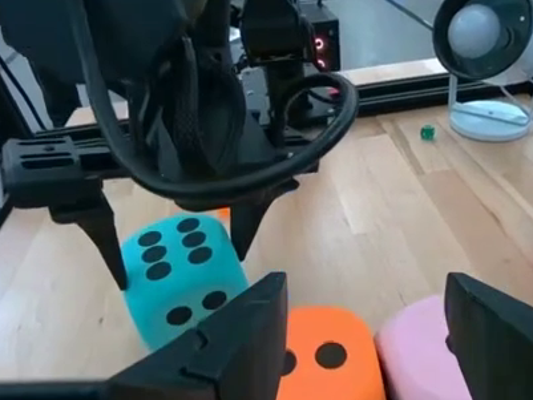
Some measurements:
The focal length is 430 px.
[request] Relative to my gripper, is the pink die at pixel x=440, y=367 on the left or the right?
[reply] Pretty sure it's right.
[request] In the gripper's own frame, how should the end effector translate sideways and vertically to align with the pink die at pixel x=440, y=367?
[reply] It's 44 mm right and 93 mm down in the gripper's frame.
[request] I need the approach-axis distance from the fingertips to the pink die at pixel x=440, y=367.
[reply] Around 82 mm forward.
